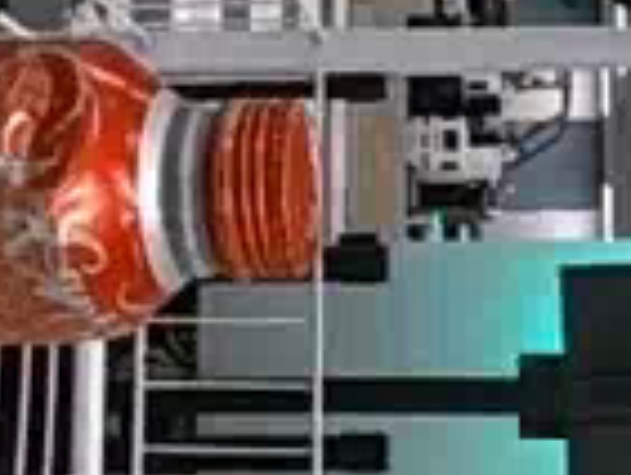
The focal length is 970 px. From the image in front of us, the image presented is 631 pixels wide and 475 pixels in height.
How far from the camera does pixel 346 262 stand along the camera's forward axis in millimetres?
1546

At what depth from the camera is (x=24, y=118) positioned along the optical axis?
0.19 meters

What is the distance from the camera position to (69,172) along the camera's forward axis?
0.604 feet

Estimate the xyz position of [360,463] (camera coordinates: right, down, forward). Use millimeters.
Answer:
(75, 364, 1555)

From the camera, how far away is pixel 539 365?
4.129 ft

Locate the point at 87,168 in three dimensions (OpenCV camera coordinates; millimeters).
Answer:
(-42, -13, 185)

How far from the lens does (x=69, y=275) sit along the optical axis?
0.19 metres

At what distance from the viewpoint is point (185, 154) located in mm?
194

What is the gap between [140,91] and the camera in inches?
7.84

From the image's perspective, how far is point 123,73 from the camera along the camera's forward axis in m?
0.20

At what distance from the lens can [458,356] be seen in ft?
6.74
